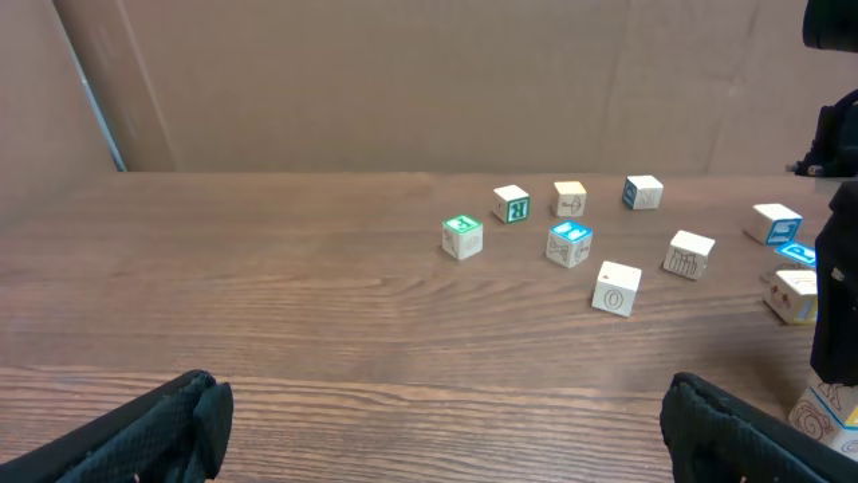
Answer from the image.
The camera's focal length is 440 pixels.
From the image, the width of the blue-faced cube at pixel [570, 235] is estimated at 3.8 cm.
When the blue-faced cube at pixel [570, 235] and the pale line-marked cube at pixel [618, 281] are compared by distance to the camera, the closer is the pale line-marked cube.
